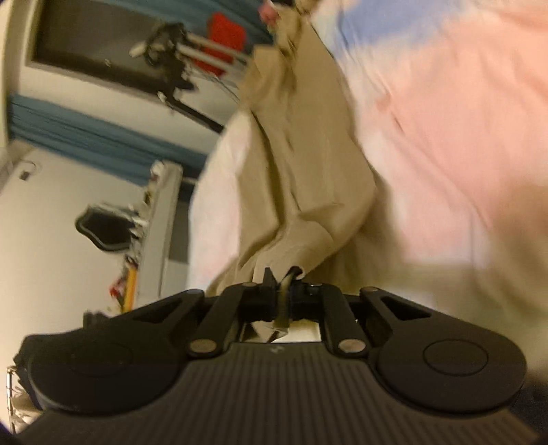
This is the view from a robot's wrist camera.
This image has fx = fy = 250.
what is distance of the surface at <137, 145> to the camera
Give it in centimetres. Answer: 174.3cm
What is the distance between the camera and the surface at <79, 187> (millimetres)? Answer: 1586mm
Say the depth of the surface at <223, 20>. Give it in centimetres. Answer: 91.5cm
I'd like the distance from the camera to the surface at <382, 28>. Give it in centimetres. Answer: 27.6cm
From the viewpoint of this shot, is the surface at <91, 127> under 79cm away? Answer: no
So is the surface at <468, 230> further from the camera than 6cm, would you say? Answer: yes
